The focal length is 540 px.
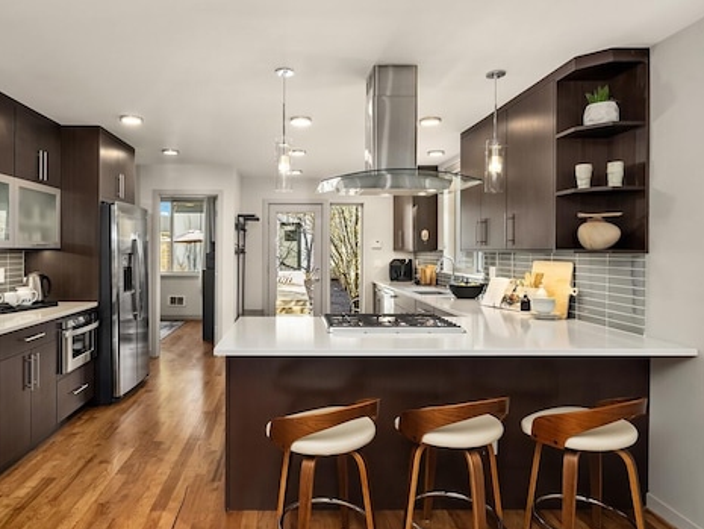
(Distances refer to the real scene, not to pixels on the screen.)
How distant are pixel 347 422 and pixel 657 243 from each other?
1.84 metres

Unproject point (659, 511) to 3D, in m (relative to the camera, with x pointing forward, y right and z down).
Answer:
(2.76, 1.51, 1.22)

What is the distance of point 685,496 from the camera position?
8.56ft

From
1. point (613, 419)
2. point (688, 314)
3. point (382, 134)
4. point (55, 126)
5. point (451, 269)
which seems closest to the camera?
point (613, 419)

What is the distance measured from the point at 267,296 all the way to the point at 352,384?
192 inches

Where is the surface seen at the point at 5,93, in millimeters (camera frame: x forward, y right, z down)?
(3471, -2308, -1139)

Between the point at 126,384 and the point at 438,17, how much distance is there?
3873 millimetres

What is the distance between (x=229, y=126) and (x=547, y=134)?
8.13 feet

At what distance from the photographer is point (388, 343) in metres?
2.55

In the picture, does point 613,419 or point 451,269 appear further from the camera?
point 451,269

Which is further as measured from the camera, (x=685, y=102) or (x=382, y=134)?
(x=382, y=134)

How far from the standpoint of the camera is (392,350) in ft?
7.81

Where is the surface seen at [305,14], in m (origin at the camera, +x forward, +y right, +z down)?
(2.39, -0.21, -1.10)

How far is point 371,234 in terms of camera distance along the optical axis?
7.54 meters

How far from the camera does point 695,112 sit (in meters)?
2.60

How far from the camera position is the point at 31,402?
330 centimetres

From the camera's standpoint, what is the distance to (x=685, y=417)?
263cm

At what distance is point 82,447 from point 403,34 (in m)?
3.20

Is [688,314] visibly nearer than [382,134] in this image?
Yes

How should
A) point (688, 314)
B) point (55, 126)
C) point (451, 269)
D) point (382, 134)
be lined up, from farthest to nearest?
point (451, 269) > point (55, 126) > point (382, 134) > point (688, 314)

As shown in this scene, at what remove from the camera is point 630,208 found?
3.05 m

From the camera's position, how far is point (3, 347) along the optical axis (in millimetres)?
2945

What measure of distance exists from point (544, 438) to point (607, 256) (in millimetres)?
1412
